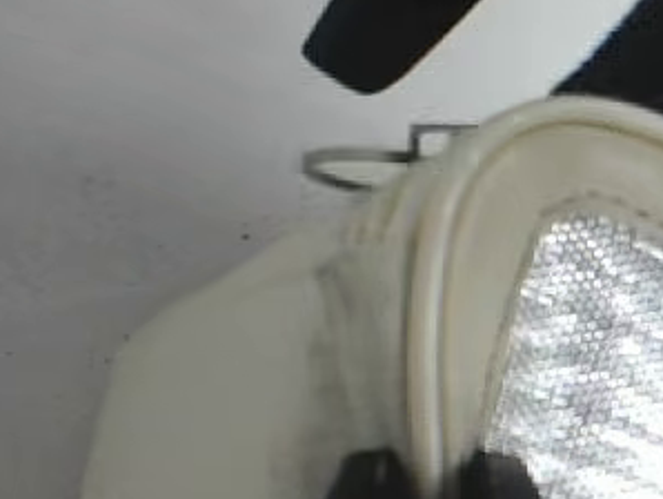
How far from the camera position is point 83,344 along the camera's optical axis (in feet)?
0.856

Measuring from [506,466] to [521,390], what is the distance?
2.2 centimetres

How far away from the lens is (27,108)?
0.265 meters

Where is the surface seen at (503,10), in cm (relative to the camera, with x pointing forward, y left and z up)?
(30.9, -4.9, 6.8)

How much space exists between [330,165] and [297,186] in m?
0.011

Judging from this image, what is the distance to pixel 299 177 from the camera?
28.3 centimetres

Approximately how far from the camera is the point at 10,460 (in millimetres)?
253

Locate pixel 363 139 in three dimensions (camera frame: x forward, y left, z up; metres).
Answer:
(0.290, -0.009, 0.029)

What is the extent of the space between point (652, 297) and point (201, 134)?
160mm

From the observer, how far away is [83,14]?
0.272 meters

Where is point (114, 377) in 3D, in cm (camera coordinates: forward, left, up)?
(25.4, 4.9, -2.9)

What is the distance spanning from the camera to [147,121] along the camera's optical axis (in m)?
0.273

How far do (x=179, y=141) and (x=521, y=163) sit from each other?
15.7 centimetres

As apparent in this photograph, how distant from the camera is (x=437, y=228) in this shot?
0.115m

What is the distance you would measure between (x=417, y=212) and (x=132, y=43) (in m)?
0.174

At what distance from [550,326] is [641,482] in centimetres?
2.5

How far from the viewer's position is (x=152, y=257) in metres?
0.269

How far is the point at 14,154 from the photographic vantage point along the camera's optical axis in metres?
0.263
